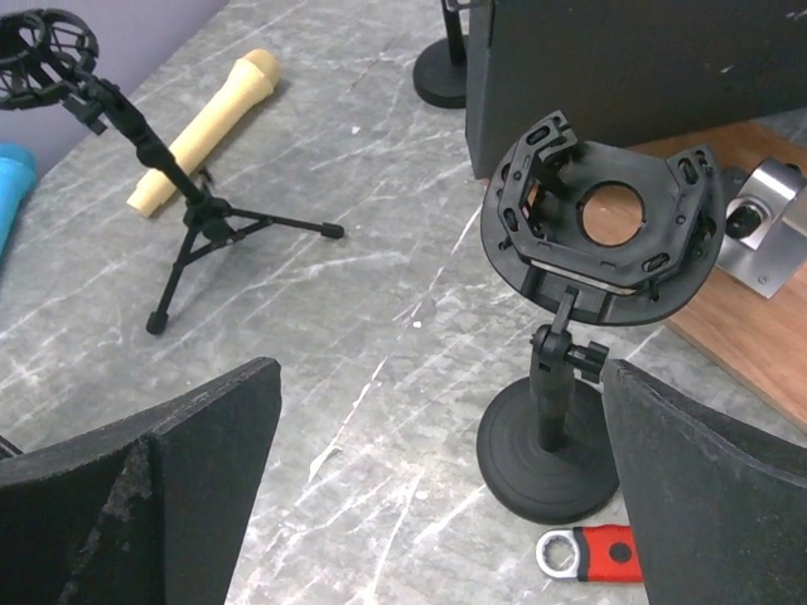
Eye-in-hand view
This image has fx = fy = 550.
(1) How much do the fingers need to go left or right to get in line with the small red-handled spanner seen at x=603, y=545? Round it.
Solution: 10 centimetres right
(2) Would you say the round-based holder seen at x=624, y=284 is left or right of the gripper?
Solution: Right
(3) Does the shock-mount stand seen at x=19, y=56 lie on the left-hand or right-hand side of the gripper?
Solution: Left
(4) How far to go forward till I'm level with the shock-mount stand seen at x=19, y=56? Round it.
Solution: 29 centimetres
